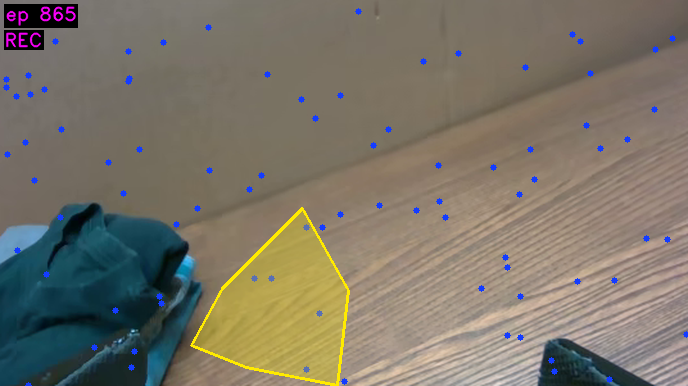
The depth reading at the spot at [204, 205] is 60.6 cm.
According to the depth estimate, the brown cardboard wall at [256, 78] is 55.1 cm from the camera.
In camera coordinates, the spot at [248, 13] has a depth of 51.5 cm.
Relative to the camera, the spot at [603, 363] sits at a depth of 7.6 cm.
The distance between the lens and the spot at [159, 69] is 51.1 cm.
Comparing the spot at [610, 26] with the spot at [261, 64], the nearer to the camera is the spot at [261, 64].
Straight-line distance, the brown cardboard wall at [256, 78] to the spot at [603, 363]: 53.4 cm.
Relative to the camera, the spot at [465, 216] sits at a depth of 44.4 cm.
